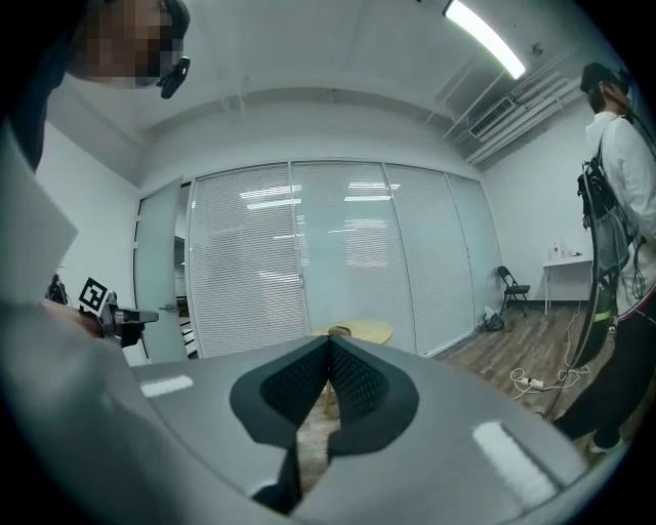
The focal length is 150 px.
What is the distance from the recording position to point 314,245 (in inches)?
55.53

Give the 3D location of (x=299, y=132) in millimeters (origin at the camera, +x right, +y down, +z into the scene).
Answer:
(-344, -1463, 1488)

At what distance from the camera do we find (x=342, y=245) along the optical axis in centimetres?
144.7

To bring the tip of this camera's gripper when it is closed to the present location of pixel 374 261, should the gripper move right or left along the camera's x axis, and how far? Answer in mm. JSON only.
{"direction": "right", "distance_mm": 447}

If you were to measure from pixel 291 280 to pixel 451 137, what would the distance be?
3538 millimetres

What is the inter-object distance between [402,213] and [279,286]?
1.47 metres

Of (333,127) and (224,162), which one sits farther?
(333,127)

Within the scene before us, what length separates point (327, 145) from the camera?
1515 mm

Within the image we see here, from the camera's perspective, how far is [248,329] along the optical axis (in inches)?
48.31

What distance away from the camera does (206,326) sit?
1162mm

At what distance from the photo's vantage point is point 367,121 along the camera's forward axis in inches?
65.09

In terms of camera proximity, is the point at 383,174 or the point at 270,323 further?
the point at 383,174

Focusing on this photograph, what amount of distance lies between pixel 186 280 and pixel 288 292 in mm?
1034

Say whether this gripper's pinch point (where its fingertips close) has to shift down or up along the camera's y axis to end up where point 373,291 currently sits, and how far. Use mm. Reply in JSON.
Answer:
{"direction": "down", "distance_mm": 265}

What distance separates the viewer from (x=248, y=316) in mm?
1244

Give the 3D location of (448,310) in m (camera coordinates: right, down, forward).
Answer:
(1.429, 0.620, 1.538)

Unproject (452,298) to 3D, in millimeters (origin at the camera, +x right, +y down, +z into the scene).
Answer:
(1500, 492, 1562)

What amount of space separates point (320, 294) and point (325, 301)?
81 mm

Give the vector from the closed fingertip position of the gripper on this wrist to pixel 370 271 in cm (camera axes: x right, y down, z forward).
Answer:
(40.2, 6.8, 134.7)

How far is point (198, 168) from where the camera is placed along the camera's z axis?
4.165 ft

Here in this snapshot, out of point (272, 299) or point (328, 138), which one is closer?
point (272, 299)

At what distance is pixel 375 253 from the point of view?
148.2cm

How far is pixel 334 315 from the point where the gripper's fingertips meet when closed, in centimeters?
134.0

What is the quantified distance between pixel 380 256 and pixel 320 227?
0.66 m

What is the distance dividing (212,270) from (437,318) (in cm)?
241.2
